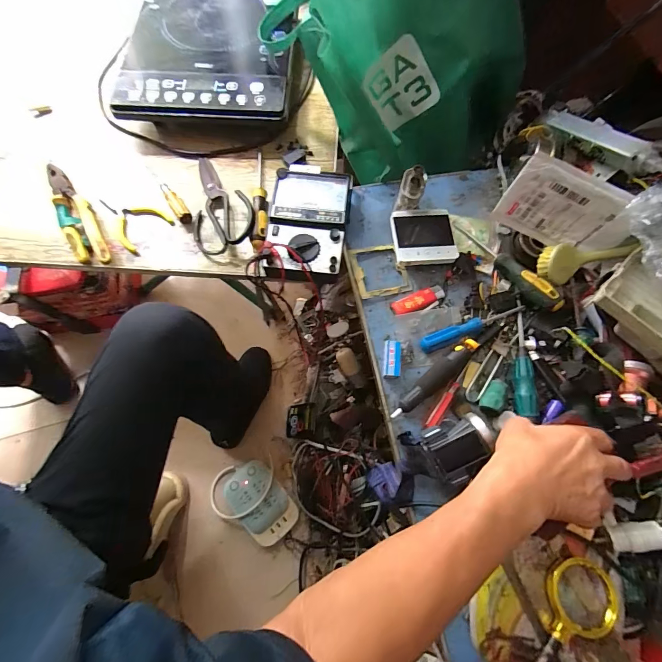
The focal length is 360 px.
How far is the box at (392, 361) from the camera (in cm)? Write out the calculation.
Opposite edges: (393, 339), (391, 378)
True span across the line of sight ≈ 5.3 cm
Apparent span = sqrt((393 - 391)^2 + (378 - 339)^2) = 39 px
Depth = focal length * true span / apparent span = 360 * 5.3 / 39 = 48.9 cm
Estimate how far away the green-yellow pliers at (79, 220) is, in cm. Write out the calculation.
Opposite edges: (49, 163), (91, 262)
True span across the line of sight ≈ 16.3 cm
Apparent span = sqrt((91 - 49)^2 + (262 - 163)^2) = 108 px
Depth = focal length * true span / apparent span = 360 * 16.3 / 108 = 54.3 cm
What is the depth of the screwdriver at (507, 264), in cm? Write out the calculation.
Opposite edges: (455, 227), (563, 304)
True span across the line of sight ≈ 19.9 cm
Apparent span = sqrt((563 - 455)^2 + (304 - 227)^2) = 133 px
Depth = focal length * true span / apparent span = 360 * 19.9 / 133 = 53.9 cm
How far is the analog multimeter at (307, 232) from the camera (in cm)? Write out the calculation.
Opposite edges: (314, 173), (300, 280)
True span across the line of sight ≈ 16.3 cm
Apparent span = sqrt((314 - 300)^2 + (280 - 173)^2) = 108 px
Depth = focal length * true span / apparent span = 360 * 16.3 / 108 = 54.3 cm
